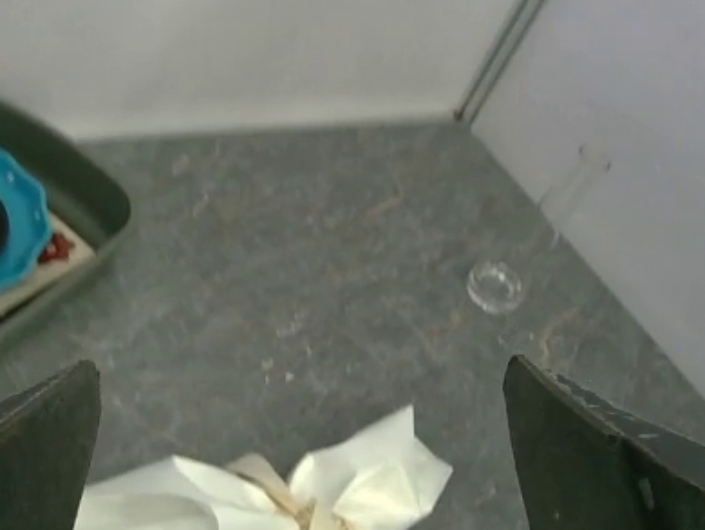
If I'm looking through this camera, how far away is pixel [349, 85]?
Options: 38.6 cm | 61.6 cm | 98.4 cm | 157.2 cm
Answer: 98.4 cm
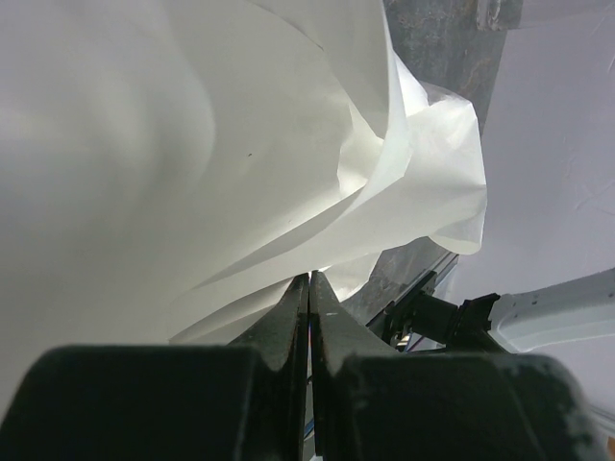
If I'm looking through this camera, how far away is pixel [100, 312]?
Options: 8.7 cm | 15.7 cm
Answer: 15.7 cm
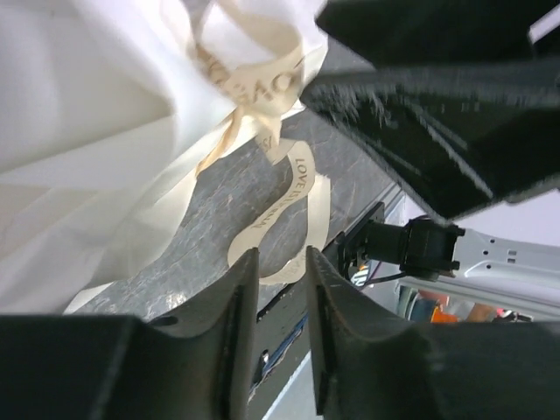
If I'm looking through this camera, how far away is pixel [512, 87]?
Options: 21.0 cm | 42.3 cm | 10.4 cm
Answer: 10.4 cm
